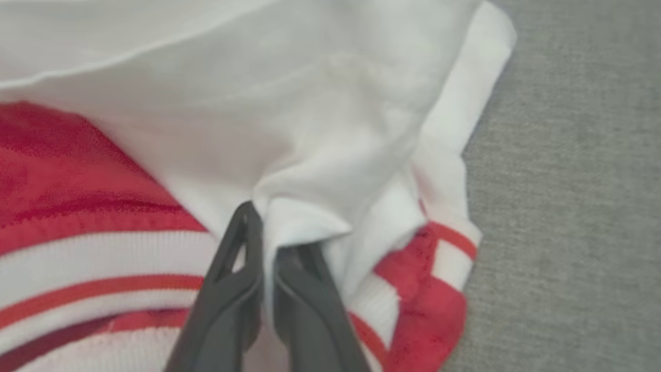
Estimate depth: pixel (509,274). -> Approximately 10.7 centimeters
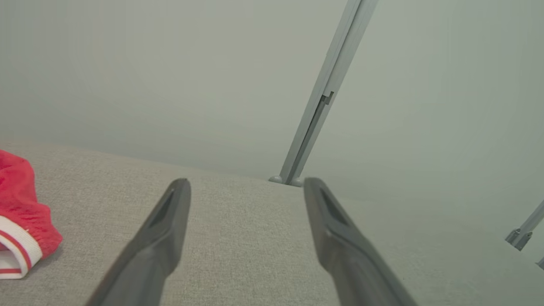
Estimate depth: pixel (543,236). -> Approximately 109.4 centimeters
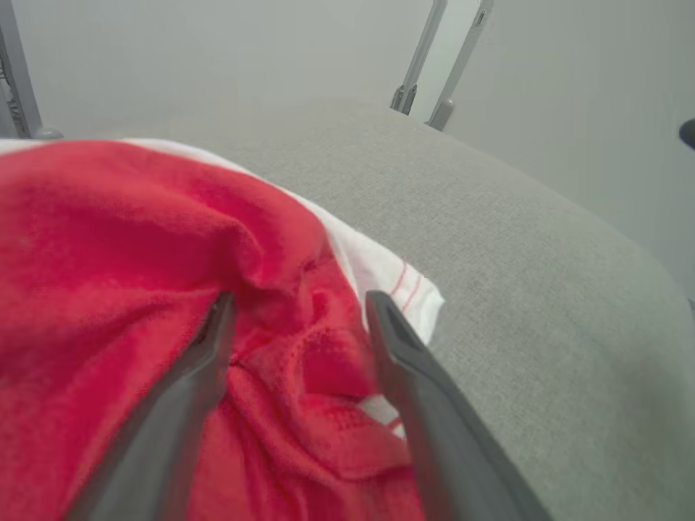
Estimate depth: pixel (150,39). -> Approximately 51.7 centimeters
